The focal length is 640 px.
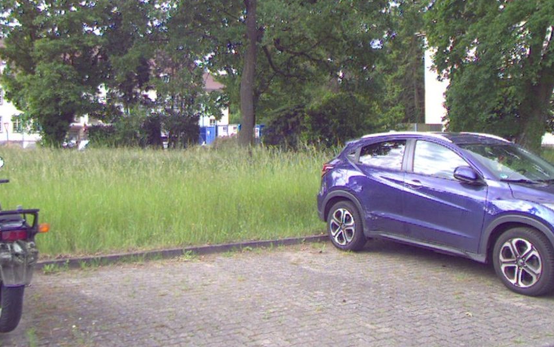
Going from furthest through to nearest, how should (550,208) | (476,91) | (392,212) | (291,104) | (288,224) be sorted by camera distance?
(291,104) > (476,91) > (288,224) > (392,212) > (550,208)

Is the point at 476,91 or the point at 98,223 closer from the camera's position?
the point at 98,223

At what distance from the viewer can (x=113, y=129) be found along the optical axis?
46.8 metres

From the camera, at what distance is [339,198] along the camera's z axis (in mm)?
8945

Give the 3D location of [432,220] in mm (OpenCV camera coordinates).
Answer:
(1754, 502, 7692)

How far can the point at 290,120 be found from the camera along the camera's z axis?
36.8 m

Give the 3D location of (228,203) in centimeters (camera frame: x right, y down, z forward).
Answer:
(-77, 44, 992)

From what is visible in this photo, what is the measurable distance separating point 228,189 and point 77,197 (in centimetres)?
278

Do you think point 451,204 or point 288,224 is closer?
point 451,204

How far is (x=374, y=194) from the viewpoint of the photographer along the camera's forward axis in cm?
849

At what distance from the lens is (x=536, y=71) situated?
28214 millimetres

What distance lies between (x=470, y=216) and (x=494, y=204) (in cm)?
32

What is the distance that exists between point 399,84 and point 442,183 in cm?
6342

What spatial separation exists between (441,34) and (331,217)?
2499cm

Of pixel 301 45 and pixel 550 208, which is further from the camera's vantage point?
pixel 301 45

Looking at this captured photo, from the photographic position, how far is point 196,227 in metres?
8.81

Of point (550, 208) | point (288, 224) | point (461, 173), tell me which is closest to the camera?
point (550, 208)

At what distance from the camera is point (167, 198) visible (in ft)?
31.3

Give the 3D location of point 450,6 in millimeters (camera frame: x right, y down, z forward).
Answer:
(8851, -8288, 33712)

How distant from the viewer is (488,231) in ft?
23.8

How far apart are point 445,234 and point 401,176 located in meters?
0.89

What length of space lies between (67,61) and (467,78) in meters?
29.8

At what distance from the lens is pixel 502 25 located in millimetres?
26125
